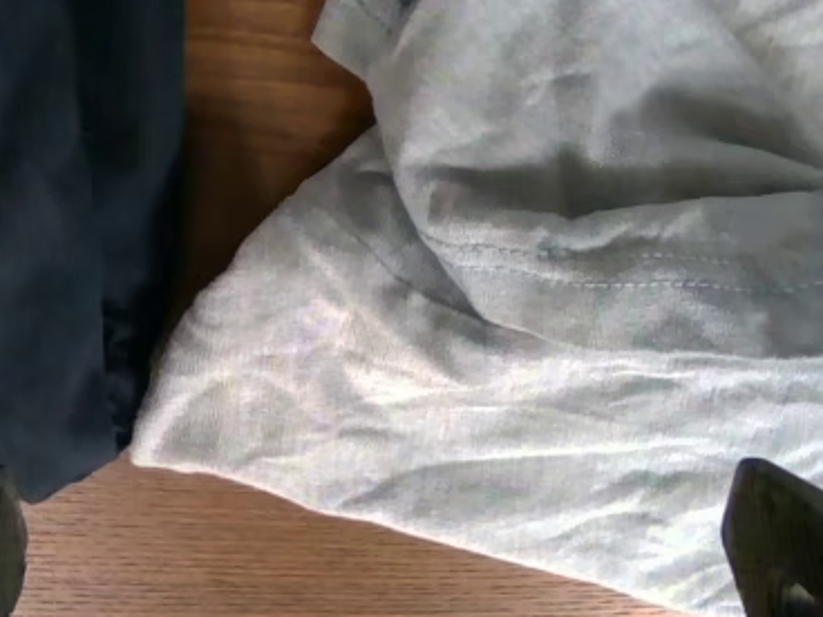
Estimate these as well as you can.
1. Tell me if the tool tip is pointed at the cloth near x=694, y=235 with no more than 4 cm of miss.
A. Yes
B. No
B
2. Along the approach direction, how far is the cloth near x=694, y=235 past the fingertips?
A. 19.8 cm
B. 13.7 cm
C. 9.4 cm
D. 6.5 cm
D
